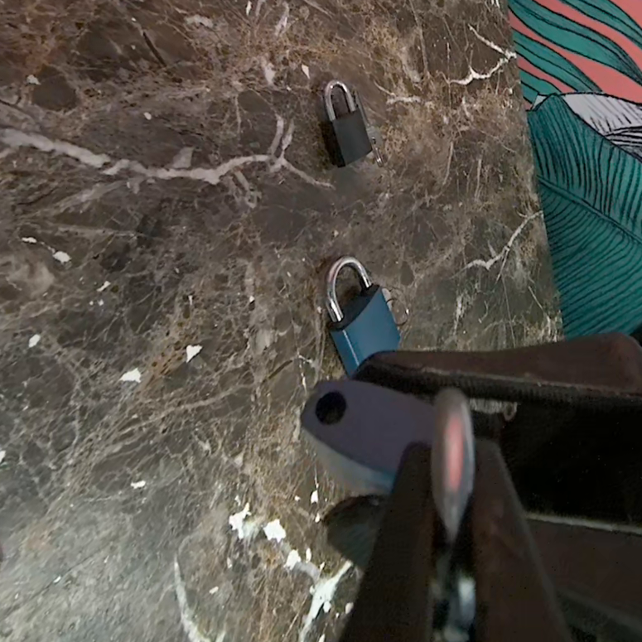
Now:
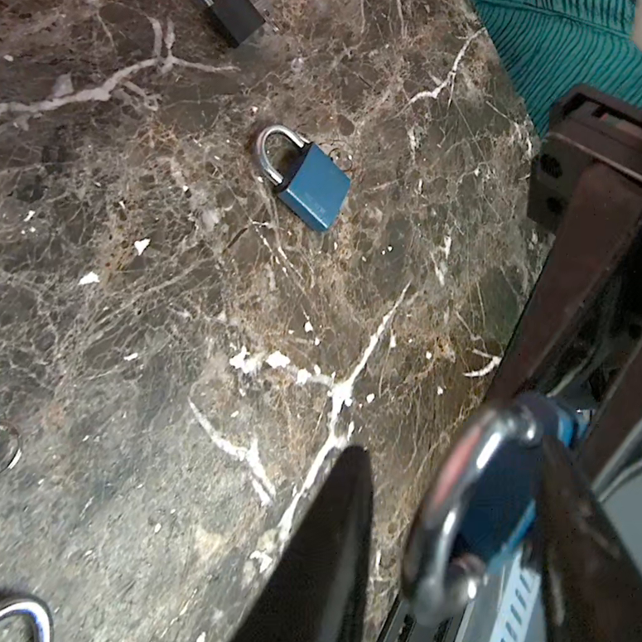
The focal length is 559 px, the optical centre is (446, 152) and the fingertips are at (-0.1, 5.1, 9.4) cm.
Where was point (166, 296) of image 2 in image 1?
[195, 418]
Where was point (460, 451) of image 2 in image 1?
out of view
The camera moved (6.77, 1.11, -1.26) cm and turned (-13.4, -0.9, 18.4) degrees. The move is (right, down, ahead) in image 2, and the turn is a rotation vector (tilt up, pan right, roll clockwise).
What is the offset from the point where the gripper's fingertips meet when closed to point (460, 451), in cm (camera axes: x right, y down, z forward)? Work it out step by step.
Same point in image 1: out of view, so can't triangulate
Estimated depth ≈ 8.3 cm
Right of the camera ≈ 0.2 cm
Down from the camera ≈ 4.2 cm
From the fingertips = (right, down, depth) − fingertips = (0.2, 4.2, 8.3) − (-0.1, 5.1, 9.4) = (0.3, -0.9, -1.1) cm
Between the fingers? maybe
